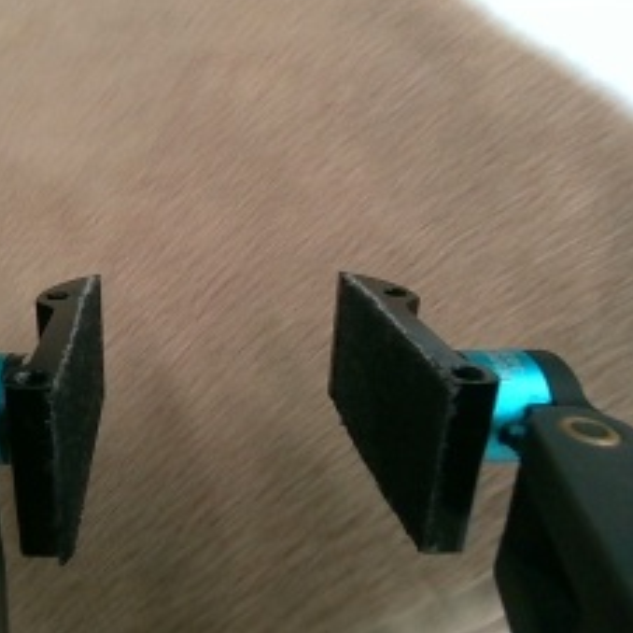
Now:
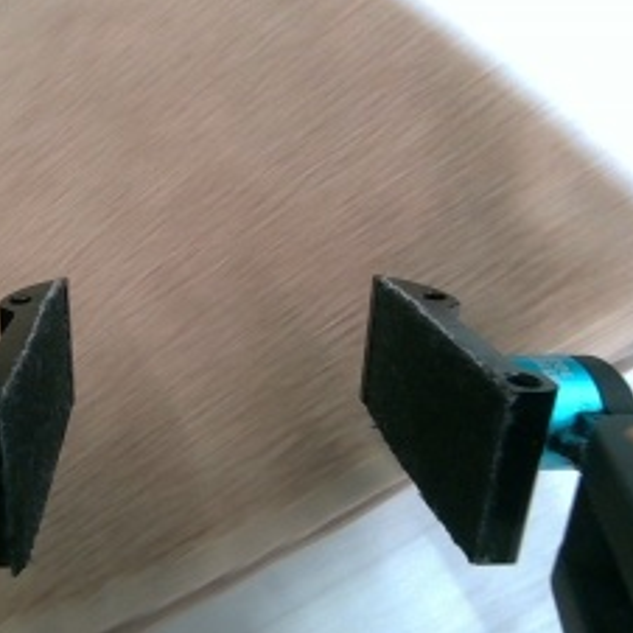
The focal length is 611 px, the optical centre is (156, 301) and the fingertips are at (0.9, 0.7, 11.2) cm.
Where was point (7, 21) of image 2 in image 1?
[136, 58]
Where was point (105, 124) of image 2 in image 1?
[243, 166]
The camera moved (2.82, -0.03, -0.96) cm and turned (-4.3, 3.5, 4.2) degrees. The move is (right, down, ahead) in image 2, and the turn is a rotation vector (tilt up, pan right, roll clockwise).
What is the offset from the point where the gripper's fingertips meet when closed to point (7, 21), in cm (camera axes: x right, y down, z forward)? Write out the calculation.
Match in image 1: (136, 58)
Lens distortion: small
Without the rotation = (136, 58) rotated by (4.3, -3.5, -4.2) degrees = (77, 5)
Disparity in x = 77 − 7 = 70 px
Pixels from centre = 77 − 156 = -79 px
Depth = (focal length × move right − pixels from centre × move ahead) ÷ disparity = (611 × 2.82 − (-79) × (-0.96)) ÷ 70 = (1723.02 − 75.84) ÷ 70 = 1647.18 ÷ 70 = 23.5 cm
Right of the camera = (x − centre x) × depth ÷ focal length = (7 − 156) × 23.5 ÷ 611 = -5.7 cm
Down from the camera = (y − centre y) × depth ÷ focal length = (21 − 301) × 23.5 ÷ 611 = -10.8 cm
Offset = (right, down, depth) − fingertips = (-5.7, -10.8, 23.5) − (0.9, 0.7, 11.2) = (-6.6, -11.5, 12.3) cm
Between the fingers? no
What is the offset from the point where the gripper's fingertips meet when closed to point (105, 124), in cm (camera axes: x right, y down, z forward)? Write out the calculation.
Match in image 1: (243, 166)
Lens distortion: small
Without the rotation = (243, 166) rotated by (4.3, -3.5, -4.2) degrees = (195, 113)
Disparity in x = 195 − 105 = 90 px
Pixels from centre = 195 − 156 = 39 px
Depth = (focal length × move right − pixels from centre × move ahead) ÷ disparity = (611 × 2.82 − 39 × (-0.96)) ÷ 90 = (1723.02 − (-37.44)) ÷ 90 = 1760.46 ÷ 90 = 19.6 cm
Right of the camera = (x − centre x) × depth ÷ focal length = (105 − 156) × 19.6 ÷ 611 = -1.6 cm
Down from the camera = (y − centre y) × depth ÷ focal length = (124 − 301) × 19.6 ÷ 611 = -5.7 cm
Offset = (right, down, depth) − fingertips = (-1.6, -5.7, 19.6) − (0.9, 0.7, 11.2) = (-2.5, -6.4, 8.4) cm
Between the fingers? no
